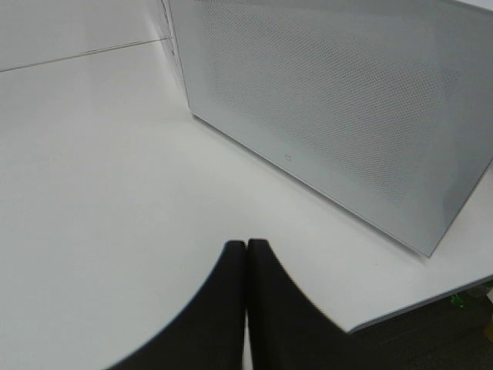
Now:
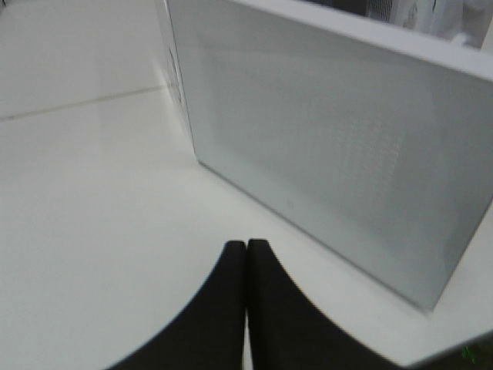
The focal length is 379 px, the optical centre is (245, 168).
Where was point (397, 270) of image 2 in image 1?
[395, 220]
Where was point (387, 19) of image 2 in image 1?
out of view
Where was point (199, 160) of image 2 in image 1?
[194, 114]
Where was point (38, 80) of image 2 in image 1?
[24, 34]
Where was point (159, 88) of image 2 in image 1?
[151, 41]
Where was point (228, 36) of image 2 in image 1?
out of view
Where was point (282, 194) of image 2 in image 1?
[279, 147]
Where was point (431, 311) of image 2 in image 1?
[429, 258]
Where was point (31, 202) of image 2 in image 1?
[24, 159]
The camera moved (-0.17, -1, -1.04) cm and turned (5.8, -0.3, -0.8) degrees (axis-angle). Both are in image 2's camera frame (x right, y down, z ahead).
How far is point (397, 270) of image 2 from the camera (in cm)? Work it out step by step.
Match in image 1: (395, 220)
Lens distortion: small
With the camera's turn undone = (395, 220) rotated by (-5.8, 0.3, 0.8) degrees = (399, 262)
Parallax in y = 262 - 270 = -8 px, too small to triangulate
Depth ≈ 37.6 cm
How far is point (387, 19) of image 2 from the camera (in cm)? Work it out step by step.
Match in image 1: out of view, so can't triangulate
Depth ≈ 56.1 cm
